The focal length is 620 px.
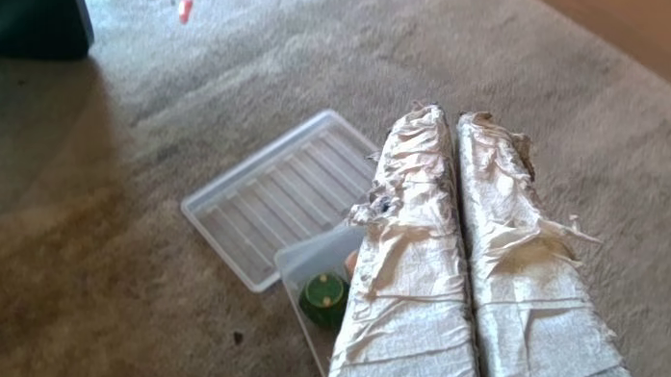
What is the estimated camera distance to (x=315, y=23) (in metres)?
1.109

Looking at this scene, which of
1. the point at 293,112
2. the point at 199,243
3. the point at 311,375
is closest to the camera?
the point at 311,375

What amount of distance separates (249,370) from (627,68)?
765 mm

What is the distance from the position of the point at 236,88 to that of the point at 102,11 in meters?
0.342

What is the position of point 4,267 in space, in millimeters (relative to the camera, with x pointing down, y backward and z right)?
(103, -861, -432)

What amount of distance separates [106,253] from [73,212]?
9.3 centimetres

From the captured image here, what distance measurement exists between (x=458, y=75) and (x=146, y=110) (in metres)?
0.505

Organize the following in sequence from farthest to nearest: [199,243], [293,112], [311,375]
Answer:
[293,112] > [199,243] > [311,375]

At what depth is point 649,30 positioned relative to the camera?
3.451 feet

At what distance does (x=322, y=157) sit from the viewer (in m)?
0.926

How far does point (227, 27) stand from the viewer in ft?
3.674

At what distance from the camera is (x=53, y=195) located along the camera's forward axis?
0.925 meters

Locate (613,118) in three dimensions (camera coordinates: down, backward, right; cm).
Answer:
(-11.0, -93.5, 43.9)

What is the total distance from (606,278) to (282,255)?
0.422 metres

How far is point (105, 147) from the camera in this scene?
38.28 inches

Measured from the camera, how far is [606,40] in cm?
104.5

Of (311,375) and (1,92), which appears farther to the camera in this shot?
(1,92)

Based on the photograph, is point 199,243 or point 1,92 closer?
point 199,243

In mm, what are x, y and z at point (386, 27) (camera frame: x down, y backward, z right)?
(-287, -1090, 92)

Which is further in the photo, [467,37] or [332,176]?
[467,37]

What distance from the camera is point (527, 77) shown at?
39.23 inches

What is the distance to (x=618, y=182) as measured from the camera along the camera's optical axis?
0.863m

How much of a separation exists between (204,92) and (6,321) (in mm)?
430
